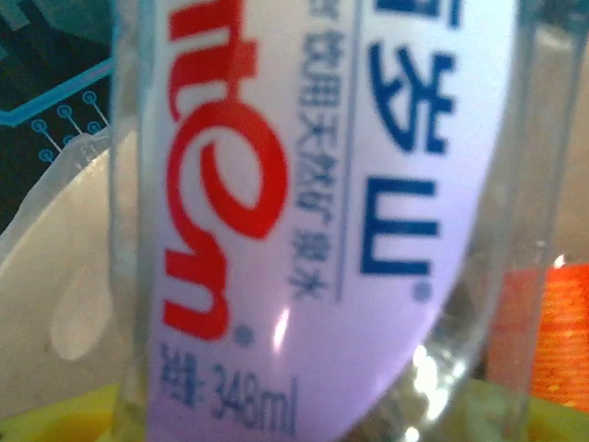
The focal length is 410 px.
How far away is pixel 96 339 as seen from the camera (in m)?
0.169

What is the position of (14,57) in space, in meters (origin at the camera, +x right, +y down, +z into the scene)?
(-0.325, -0.189, 0.471)

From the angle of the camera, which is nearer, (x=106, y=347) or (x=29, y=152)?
(x=106, y=347)

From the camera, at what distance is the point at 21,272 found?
5.39 inches

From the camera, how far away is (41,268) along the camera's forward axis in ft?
0.472

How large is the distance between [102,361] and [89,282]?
0.121 ft

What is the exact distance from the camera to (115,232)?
0.167 m

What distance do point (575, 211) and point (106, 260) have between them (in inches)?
7.92

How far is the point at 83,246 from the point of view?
0.159m

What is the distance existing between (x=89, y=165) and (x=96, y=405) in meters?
0.112

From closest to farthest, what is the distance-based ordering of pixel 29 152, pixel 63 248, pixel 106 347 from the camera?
pixel 63 248 → pixel 106 347 → pixel 29 152

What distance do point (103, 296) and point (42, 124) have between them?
0.461 metres

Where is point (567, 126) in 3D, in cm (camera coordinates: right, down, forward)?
(10.5, -3.6, 16.0)

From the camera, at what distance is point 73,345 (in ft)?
0.517

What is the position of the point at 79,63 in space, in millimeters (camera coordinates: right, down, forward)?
(-271, -198, 515)

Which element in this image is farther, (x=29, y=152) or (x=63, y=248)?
(x=29, y=152)

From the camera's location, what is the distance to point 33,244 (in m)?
0.141

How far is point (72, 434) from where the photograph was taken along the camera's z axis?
6.7 cm

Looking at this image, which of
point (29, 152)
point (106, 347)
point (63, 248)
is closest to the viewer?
point (63, 248)

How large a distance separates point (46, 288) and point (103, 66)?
1.563ft

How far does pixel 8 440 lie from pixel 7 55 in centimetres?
54.7

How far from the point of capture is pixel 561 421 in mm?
65
